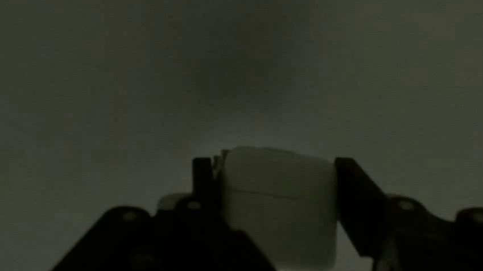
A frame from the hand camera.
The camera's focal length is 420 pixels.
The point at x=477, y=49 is 0.0 cm above the work surface.
